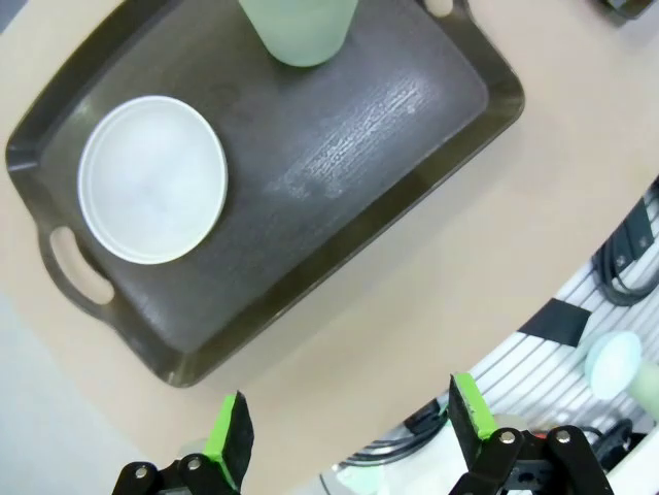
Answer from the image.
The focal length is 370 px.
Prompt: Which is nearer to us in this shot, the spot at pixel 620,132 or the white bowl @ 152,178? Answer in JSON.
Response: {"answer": "white bowl @ 152,178"}

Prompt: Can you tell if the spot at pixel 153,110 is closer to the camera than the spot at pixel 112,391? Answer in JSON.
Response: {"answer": true}

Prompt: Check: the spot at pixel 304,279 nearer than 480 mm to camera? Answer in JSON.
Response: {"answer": true}

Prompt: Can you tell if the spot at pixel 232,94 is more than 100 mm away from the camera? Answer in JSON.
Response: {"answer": true}

